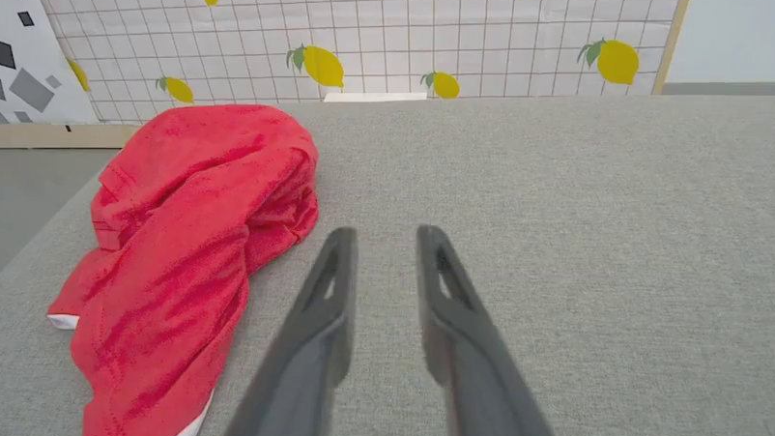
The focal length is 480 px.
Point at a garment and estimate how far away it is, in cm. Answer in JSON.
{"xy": [186, 264], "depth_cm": 26.2}
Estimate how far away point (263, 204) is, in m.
0.311
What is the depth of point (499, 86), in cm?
99.5
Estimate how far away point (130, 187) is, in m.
0.337
